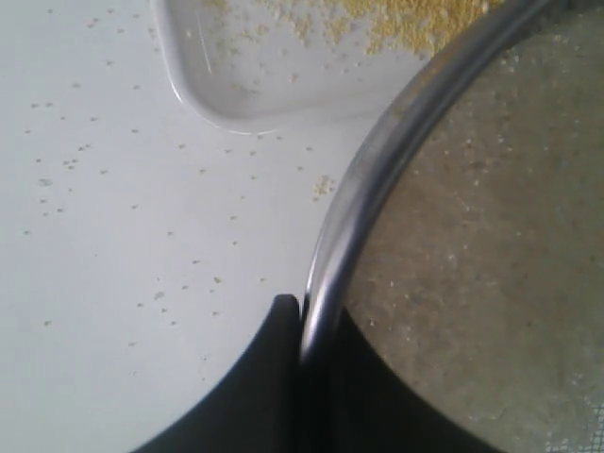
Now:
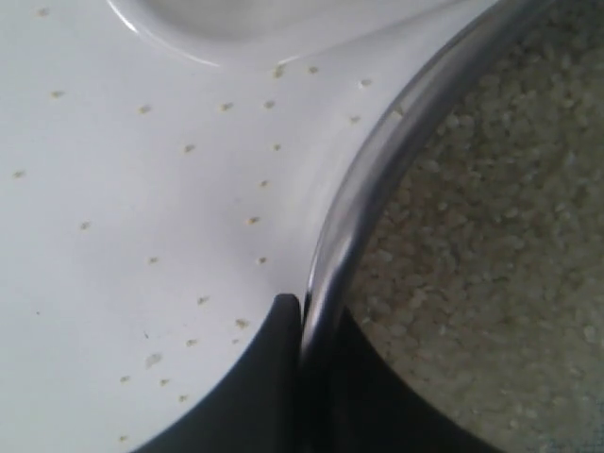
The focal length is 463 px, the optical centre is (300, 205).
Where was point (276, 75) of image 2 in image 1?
[257, 141]
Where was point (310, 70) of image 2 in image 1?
[276, 140]
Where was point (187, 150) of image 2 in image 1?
[200, 175]
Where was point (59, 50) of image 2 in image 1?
[140, 111]
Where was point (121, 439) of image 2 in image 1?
[131, 345]
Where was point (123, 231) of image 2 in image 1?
[156, 216]
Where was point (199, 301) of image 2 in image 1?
[193, 264]
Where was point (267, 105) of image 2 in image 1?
[249, 156]
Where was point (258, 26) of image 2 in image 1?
[249, 114]
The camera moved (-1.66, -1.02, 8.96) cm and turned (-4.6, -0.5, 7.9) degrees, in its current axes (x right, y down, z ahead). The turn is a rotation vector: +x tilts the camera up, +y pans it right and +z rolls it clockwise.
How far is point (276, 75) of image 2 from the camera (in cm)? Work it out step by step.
Match in image 1: (257, 141)
Lens distortion: small
With the camera's turn undone = (257, 141) rotated by (4.6, 0.5, -7.9) degrees = (249, 109)
Shift in y = 109 − 75 = 34 px
Pixels from centre = 109 − 205 = -96 px
Depth = (focal length × move down − pixels from centre × move ahead) / shift = (463 × (-1.02) − (-96) × 8.96) / 34 = (-472.26 − (-860.16)) / 34 = 387.9 / 34 = 11.4 cm
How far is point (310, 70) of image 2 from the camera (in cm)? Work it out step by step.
Match in image 1: (276, 140)
Lens distortion: small
With the camera's turn undone = (276, 140) rotated by (4.6, 0.5, -7.9) degrees = (268, 105)
Shift in x = 268 − 310 = -42 px
Pixels from centre = 268 − 300 = -32 px
Depth = (focal length × move right − pixels from centre × move ahead) / shift = (463 × (-1.66) − (-32) × 8.96) / (-42) = (-768.58 − (-286.72)) / (-42) = -481.86 / (-42) = 11.5 cm
